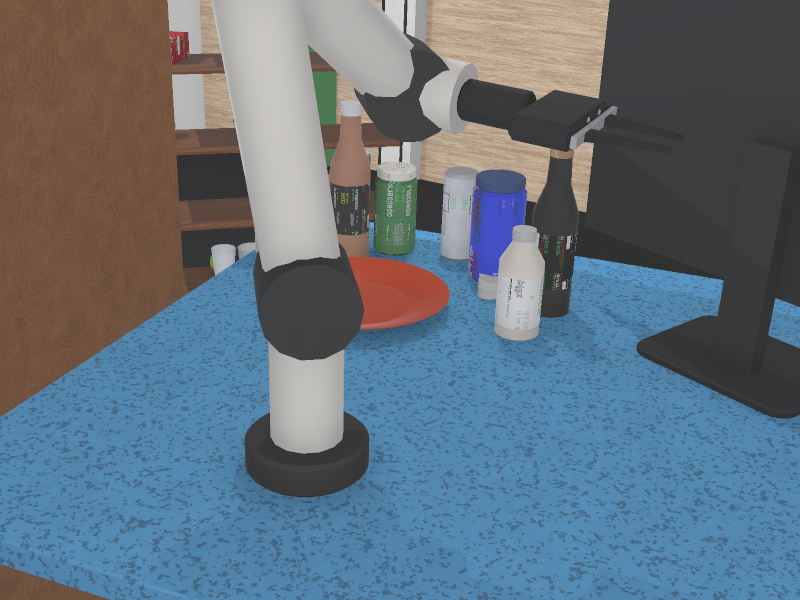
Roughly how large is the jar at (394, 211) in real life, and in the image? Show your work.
Real span ≈ 13.9 cm
Edge pixels: (393, 255), (397, 162)
Span in the image = √((397 − 393)² + (255 − 162)²) = 93 px
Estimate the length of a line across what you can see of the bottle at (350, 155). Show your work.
Real span ≈ 23.0 cm
Edge pixels: (350, 100), (350, 256)
Span in the image = 256 − 100 = 156 px
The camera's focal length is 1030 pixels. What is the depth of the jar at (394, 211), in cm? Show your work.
Distance from the camera = focal length × real span ÷ span in the image = 1030 × 13.9 ÷ 93 = 153.9 cm
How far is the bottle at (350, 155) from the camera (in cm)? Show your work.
Distance from the camera = focal length × real span ÷ span in the image = 1030 × 23.0 ÷ 156 = 151.9 cm
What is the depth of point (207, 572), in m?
0.871
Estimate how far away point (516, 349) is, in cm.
127.9
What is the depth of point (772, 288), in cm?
118.2
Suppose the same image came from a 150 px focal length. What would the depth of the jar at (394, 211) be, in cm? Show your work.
Distance from the camera = focal length × real span ÷ span in the image = 150 × 13.9 ÷ 93 = 22.4 cm
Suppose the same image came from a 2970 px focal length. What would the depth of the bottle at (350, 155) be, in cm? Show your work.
Distance from the camera = focal length × real span ÷ span in the image = 2970 × 23.0 ÷ 156 = 437.9 cm
